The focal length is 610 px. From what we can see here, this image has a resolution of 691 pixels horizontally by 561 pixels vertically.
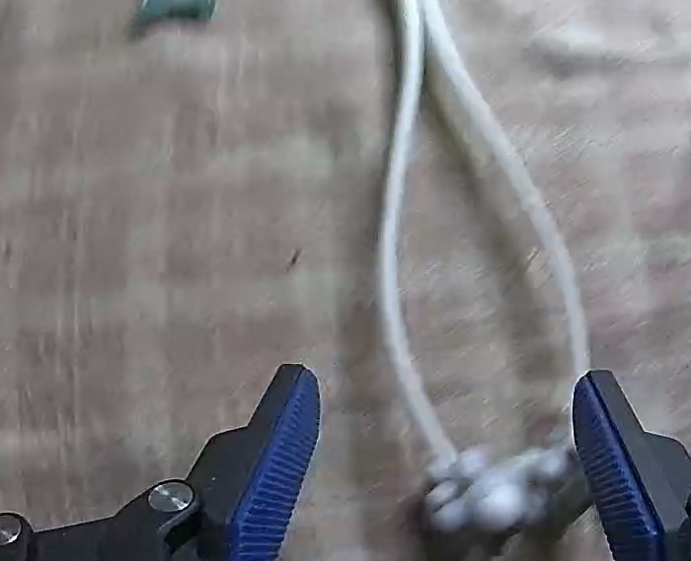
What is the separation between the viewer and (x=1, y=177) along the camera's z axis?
18.3 centimetres

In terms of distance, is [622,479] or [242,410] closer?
[622,479]

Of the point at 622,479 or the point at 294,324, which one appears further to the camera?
the point at 294,324

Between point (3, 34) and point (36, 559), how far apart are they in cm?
19.8

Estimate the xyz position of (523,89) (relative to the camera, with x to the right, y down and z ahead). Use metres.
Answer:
(0.061, -0.066, 0.197)

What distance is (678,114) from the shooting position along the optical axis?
0.652ft

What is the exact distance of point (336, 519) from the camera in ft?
0.543

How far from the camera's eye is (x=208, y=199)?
0.602ft

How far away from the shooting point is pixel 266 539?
88 millimetres

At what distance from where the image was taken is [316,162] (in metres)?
0.187

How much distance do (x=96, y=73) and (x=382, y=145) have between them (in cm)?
10.4

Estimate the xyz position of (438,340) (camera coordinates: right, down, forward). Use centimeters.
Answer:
(2.7, 1.8, 17.7)

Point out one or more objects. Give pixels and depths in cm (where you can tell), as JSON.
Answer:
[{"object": "white cord", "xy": [404, 100]}, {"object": "checked cloth", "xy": [147, 287], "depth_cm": 17.7}]

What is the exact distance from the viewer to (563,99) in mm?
197

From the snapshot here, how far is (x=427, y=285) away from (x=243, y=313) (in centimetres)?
5.5

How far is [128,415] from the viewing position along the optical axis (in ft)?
0.555

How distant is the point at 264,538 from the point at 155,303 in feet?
0.340
